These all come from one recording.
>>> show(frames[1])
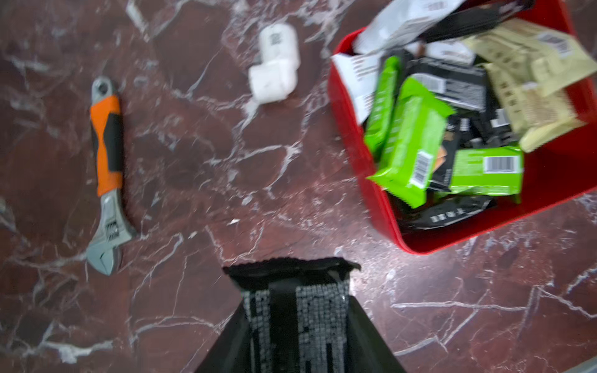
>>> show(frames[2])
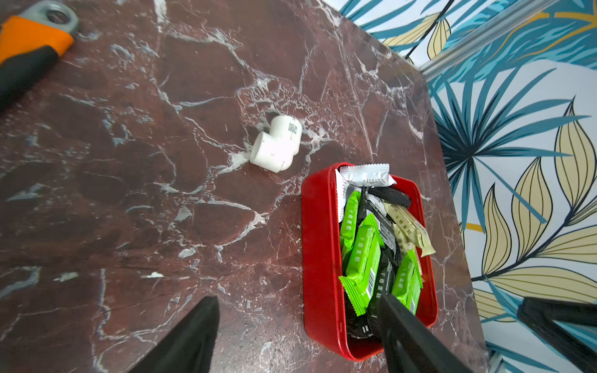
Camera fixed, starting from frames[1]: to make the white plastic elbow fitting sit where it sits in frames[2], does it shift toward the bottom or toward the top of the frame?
toward the bottom
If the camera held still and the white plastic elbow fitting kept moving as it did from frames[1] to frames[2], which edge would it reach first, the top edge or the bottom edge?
the bottom edge
